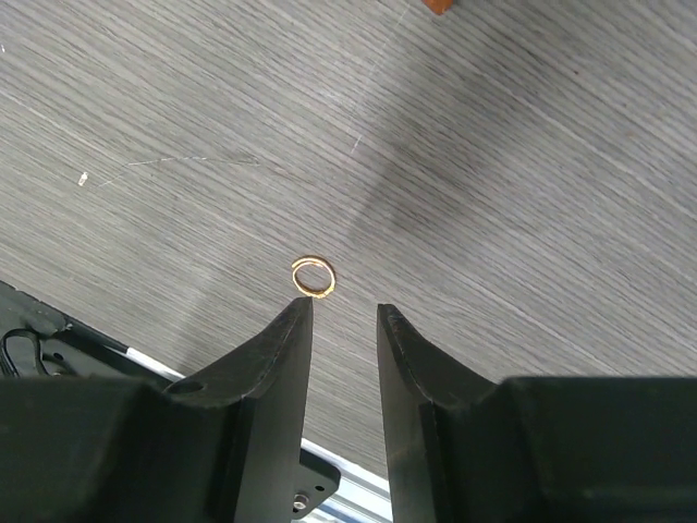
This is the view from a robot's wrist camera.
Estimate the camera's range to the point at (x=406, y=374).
~8.4 cm
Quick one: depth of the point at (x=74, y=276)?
~22.5 cm
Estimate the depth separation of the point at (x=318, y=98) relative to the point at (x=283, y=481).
~6.2 cm
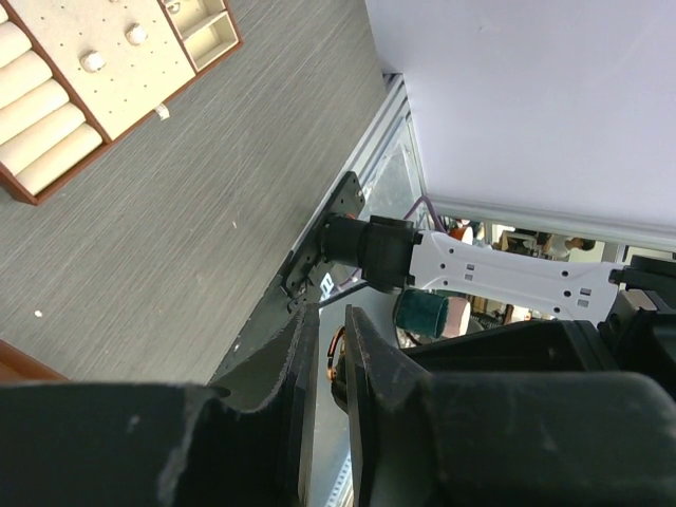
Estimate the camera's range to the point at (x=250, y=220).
~44.0 cm
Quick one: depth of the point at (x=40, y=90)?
~23.6 cm
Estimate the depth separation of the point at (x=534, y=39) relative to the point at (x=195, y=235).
~16.8 cm
